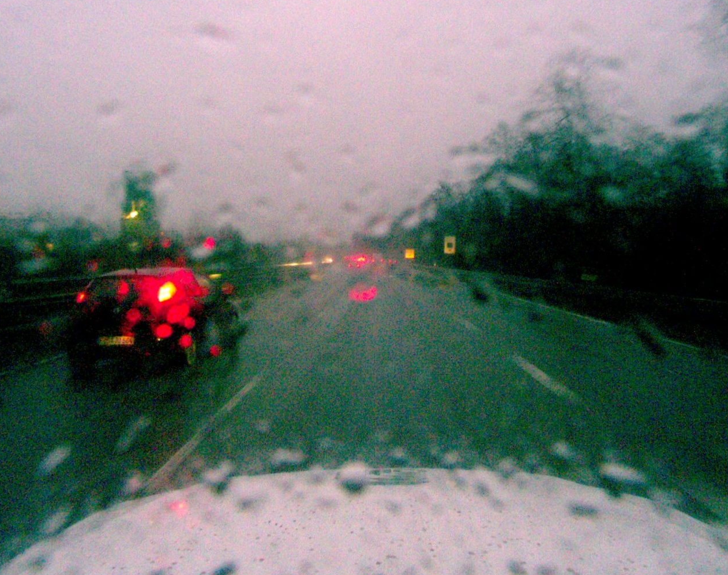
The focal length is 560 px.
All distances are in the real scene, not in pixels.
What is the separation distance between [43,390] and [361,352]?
467 centimetres

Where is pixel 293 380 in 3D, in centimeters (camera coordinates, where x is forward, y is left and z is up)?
(709, 87, -114)

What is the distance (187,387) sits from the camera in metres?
6.62

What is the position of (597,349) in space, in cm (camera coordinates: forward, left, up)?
(948, -399, -102)

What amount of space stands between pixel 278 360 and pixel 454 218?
5449 centimetres

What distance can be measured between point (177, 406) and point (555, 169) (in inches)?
1151

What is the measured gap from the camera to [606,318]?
1438 cm

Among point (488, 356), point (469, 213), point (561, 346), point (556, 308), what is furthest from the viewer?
point (469, 213)

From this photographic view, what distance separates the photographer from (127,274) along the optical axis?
6575mm

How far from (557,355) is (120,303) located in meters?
6.22

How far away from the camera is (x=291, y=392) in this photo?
665cm

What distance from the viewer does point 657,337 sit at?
1103cm

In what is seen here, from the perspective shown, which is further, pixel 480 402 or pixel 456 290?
pixel 456 290

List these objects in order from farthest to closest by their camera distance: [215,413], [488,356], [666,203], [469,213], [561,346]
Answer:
[469,213], [666,203], [561,346], [488,356], [215,413]

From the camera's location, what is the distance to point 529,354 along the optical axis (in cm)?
876

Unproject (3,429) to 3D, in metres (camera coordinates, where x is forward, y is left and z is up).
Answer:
(5.80, 3.63, -1.40)

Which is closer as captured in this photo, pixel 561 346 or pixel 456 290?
pixel 561 346

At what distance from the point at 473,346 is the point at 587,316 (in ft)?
22.4

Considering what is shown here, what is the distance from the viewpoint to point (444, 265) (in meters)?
61.7

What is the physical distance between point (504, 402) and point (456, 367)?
1809 mm

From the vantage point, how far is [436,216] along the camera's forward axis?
61.3m

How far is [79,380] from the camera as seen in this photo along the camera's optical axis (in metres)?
6.15

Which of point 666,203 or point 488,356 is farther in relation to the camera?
point 666,203
